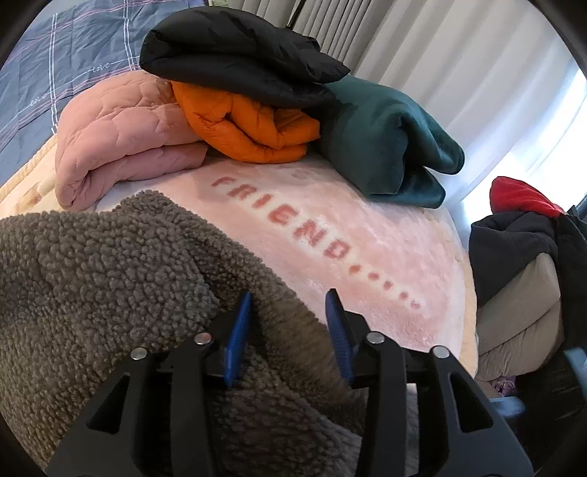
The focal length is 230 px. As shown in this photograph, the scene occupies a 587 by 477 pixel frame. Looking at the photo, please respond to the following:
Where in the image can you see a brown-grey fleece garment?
(110, 286)

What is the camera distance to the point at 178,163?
0.246 metres

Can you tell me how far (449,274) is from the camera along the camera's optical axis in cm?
27.9

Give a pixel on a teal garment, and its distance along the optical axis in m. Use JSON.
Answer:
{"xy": [389, 147], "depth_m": 0.223}

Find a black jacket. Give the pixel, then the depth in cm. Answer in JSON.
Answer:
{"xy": [235, 55], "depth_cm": 15.7}

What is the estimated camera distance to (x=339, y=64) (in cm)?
19.8

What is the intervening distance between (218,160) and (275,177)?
8.6 centimetres

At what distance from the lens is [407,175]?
0.982 ft

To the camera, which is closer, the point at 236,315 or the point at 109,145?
the point at 236,315

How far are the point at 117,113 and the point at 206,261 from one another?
22.1cm

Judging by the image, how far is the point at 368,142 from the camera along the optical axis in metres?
0.235

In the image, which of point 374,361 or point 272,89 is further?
point 272,89

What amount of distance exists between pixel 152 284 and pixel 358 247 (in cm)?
20.2

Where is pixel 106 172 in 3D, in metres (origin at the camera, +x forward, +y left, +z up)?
(0.179, 0.204, 0.074)

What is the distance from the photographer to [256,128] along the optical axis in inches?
9.69

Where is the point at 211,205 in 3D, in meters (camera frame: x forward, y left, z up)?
(0.221, 0.082, 0.035)

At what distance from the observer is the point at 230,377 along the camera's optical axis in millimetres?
62

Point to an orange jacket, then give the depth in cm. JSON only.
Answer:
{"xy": [246, 125], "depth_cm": 23.9}

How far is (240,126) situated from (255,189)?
0.081 metres

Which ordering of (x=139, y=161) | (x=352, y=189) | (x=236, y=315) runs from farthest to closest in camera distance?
(x=352, y=189) → (x=139, y=161) → (x=236, y=315)

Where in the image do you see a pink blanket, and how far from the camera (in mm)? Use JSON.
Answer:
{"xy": [367, 235], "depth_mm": 249}

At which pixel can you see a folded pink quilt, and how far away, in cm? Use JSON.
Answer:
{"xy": [121, 147], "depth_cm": 17.5}

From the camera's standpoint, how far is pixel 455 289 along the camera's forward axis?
26.9 cm
